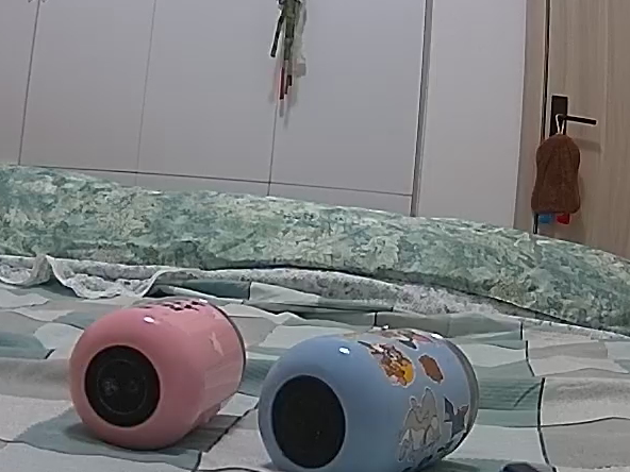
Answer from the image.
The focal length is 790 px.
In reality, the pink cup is 0.08 m wide.
